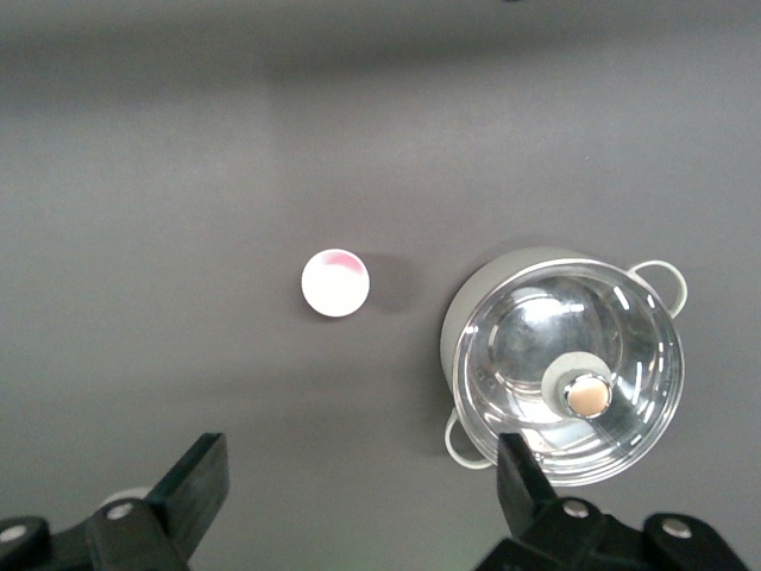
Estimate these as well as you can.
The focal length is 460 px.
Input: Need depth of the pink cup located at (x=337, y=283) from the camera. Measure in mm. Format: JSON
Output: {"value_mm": 585}
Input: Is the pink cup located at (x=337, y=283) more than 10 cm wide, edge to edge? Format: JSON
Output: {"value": false}
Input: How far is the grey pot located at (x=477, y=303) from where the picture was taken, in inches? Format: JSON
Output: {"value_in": 18.7}
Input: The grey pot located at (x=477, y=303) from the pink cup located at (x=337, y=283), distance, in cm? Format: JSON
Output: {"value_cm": 19.2}
